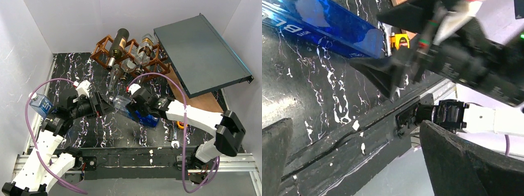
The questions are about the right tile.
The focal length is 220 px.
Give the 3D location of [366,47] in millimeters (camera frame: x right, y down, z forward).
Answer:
(-50, -92, 393)

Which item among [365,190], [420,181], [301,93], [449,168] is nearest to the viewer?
[449,168]

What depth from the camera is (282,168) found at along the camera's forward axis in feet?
0.401

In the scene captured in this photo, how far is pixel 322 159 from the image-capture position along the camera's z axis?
1.295 feet

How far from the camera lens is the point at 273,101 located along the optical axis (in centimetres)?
30.9

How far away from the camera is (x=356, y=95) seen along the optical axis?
1.492 ft

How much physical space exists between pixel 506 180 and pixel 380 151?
47.6 centimetres

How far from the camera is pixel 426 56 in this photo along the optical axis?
21.9 cm

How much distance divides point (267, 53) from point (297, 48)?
53mm

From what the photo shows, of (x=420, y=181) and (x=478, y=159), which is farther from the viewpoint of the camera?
(x=420, y=181)

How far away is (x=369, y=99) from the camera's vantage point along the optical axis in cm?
48.8

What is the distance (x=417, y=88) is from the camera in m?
0.665

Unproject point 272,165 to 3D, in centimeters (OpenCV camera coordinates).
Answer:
(-6.4, 3.6, 10.6)

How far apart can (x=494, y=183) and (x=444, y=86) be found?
752mm

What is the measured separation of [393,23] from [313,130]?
227 mm

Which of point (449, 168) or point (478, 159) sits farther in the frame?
point (449, 168)

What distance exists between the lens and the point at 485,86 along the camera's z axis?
0.807 ft

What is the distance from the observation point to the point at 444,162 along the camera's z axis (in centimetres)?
11.1

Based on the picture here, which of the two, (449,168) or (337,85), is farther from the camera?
(337,85)

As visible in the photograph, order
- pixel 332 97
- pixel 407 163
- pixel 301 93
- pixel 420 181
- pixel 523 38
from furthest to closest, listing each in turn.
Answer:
pixel 420 181 > pixel 407 163 > pixel 332 97 > pixel 301 93 > pixel 523 38

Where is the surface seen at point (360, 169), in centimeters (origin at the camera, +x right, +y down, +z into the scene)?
(-7.3, 16.0, 47.2)

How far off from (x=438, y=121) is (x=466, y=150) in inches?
18.99

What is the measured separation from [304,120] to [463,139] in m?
0.310
